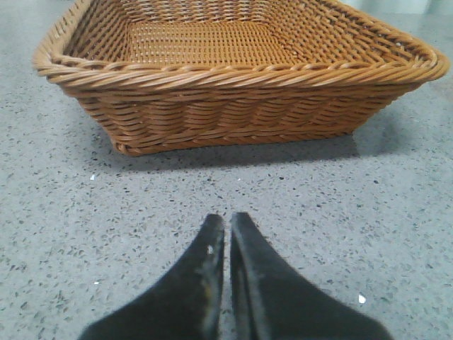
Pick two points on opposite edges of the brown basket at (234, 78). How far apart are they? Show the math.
Real size ≈ 20.7 cm
Edge pixels: (47, 77), (439, 77)
Size in pixels = 439 - 47 = 392 px
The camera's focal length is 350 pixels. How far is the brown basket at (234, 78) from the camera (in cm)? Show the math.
Distance = focal length · real size / size in pixels = 350 · 20.7 / 392 = 18.5 cm
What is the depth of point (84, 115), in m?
0.26
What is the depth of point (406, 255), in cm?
17.0
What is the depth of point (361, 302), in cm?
14.7
